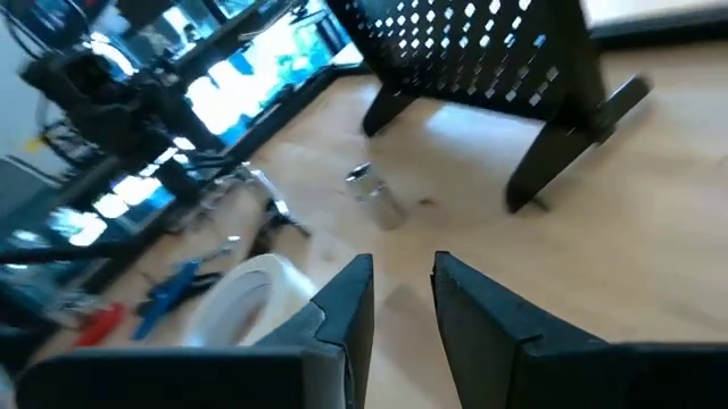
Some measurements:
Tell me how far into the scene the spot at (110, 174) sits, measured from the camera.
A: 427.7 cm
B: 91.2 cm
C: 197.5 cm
B
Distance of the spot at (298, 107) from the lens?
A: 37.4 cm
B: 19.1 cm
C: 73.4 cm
C
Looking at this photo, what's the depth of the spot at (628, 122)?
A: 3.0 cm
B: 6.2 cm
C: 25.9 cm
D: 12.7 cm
C
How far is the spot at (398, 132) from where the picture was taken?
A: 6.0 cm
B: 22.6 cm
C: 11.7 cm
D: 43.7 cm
D
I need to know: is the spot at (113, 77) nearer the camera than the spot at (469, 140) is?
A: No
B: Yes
A
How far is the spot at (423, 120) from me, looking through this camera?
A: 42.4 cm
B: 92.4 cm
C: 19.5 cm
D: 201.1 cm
A
